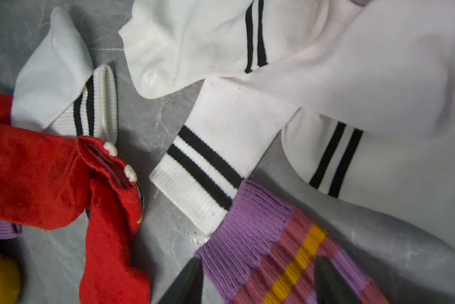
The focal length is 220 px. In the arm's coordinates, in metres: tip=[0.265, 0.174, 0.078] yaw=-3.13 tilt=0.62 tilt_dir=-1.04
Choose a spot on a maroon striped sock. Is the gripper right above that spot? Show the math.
Maroon striped sock: at (272, 265)
Where the gripper would land: (284, 225)
Gap right in the image ~ -0.007 m
Gap up in the image ~ -0.024 m
Image right, in the arm's axes = (cos(yaw), sin(yaw)) = (cos(-3.13), sin(-3.13)) = (-1.000, -0.012)
Image up, in the arm's axes = (-sin(yaw), cos(yaw)) = (0.012, -1.000)
Move = gap right * image right + gap up * image up = -0.007 * (-1.000, -0.012) + (-0.024) * (0.012, -1.000) = (0.007, 0.024) m
New position = tip + move = (0.265, 0.174) + (0.007, 0.024) = (0.272, 0.198) m
Length of the move = sqrt(0.007**2 + 0.024**2) = 0.025 m
Lined up (within 0.02 m)? 0.025 >= 0.02, so no
